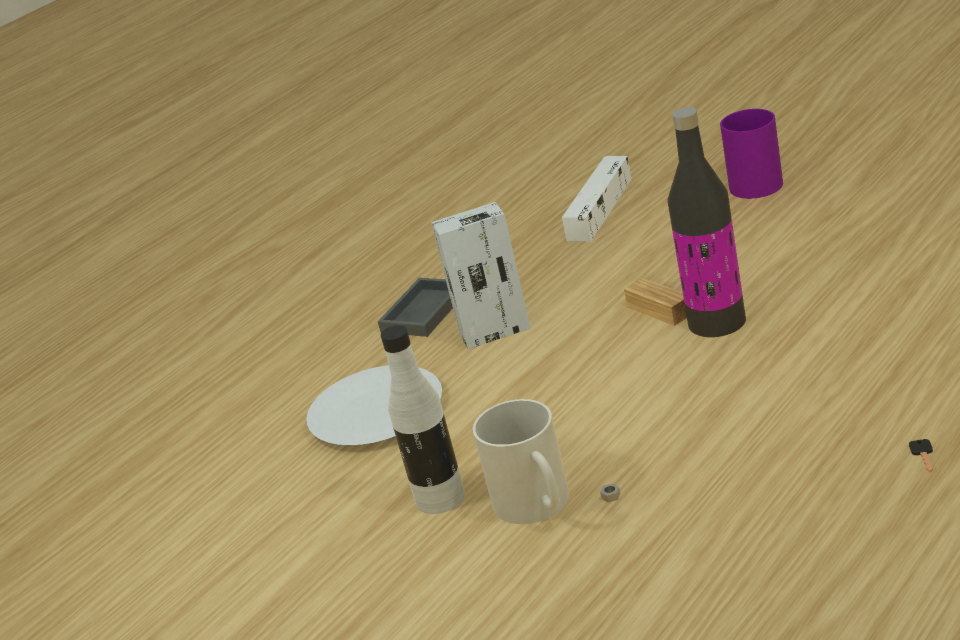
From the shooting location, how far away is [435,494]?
1722 millimetres

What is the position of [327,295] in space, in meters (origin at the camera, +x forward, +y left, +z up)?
(2.268, 0.231, 0.037)

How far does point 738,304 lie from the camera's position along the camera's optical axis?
192.7 centimetres

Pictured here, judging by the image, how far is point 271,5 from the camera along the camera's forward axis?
3.65m

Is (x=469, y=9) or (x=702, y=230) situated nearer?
(x=702, y=230)

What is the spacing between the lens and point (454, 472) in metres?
1.73

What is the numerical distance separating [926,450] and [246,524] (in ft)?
2.60

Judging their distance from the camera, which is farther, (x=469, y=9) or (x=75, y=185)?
(x=469, y=9)

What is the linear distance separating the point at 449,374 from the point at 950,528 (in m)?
0.71

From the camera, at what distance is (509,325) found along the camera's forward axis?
2043 millimetres

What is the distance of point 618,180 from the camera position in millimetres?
2334

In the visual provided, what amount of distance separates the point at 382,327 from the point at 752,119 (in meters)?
0.65

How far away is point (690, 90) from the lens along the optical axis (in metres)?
2.65

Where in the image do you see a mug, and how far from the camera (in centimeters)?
(751,153), 220.7 centimeters

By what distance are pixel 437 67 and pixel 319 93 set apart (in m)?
0.25

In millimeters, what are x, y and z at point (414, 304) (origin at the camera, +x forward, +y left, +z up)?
(2179, 95, 23)

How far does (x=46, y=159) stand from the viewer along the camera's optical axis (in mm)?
3049

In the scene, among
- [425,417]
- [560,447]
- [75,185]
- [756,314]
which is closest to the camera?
[425,417]
